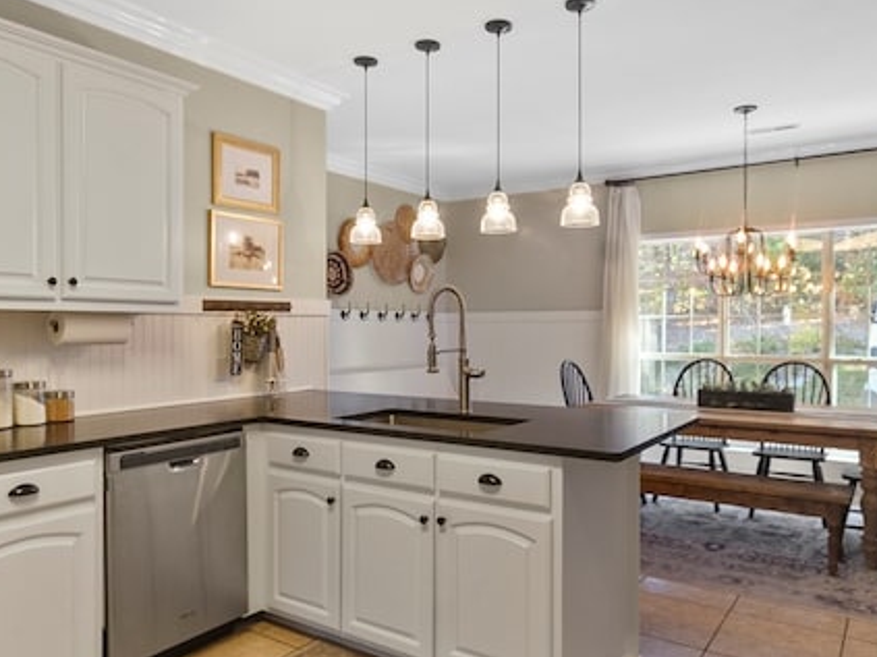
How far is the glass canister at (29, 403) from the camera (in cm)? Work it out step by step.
Edges: (29, 380), (29, 426)
Physical size ≈ 17.2 cm
Size in the image = 426 - 380 = 46 px
Focal length ≈ 690 px
Depth = focal length × physical size / size in the image = 690 × 17.2 / 46 = 258.0 cm
